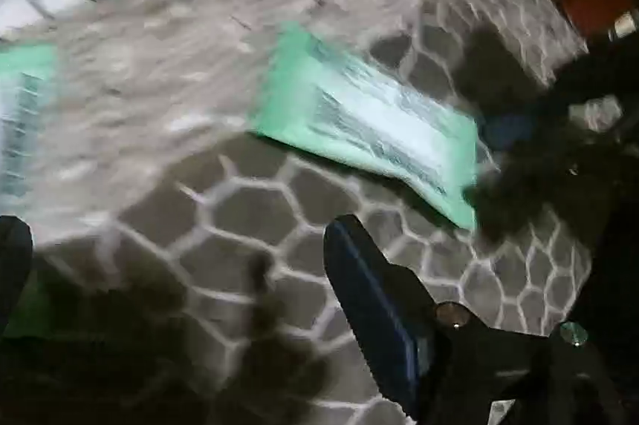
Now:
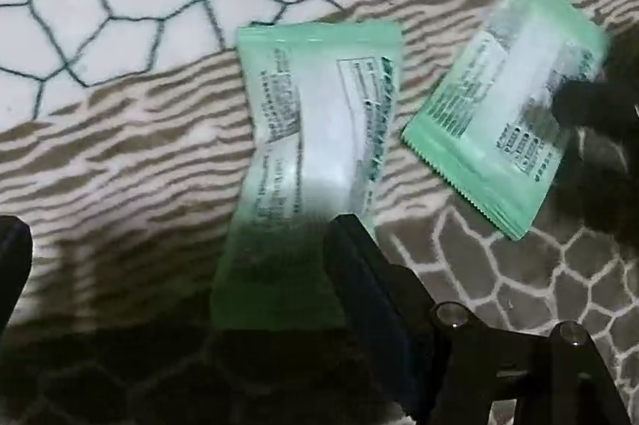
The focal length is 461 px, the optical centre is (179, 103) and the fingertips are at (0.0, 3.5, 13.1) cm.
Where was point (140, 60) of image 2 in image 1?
out of view
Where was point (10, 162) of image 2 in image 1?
out of view
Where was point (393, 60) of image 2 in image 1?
[42, 78]
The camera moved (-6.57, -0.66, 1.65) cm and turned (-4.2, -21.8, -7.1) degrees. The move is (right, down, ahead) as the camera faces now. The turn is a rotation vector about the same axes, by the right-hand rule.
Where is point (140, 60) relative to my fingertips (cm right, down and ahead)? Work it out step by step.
Same point in image 1: out of view, so can't triangulate
Estimated depth ≈ 18.1 cm
Right of the camera = (x - centre x) × depth / focal length = (140 - 179) × 18.1 / 461 = -1.5 cm
Down from the camera = (y - centre y) × depth / focal length = (60 - 103) × 18.1 / 461 = -1.7 cm
Offset = (right, down, depth) - fingertips = (-1.5, -1.7, 18.1) - (0.0, 3.5, 13.1) = (-1.5, -5.2, 5.0) cm
Is that point where the fingertips would close? no
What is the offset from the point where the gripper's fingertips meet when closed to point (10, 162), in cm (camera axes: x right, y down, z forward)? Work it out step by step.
Same point in image 1: out of view, so can't triangulate
Estimated depth ≈ 17.0 cm
Right of the camera ≈ -6.6 cm
Down from the camera ≈ 2.3 cm
Offset = (right, down, depth) - fingertips = (-6.6, 2.3, 17.0) - (0.0, 3.5, 13.1) = (-6.6, -1.2, 3.9) cm
Is that point where the fingertips would close? no
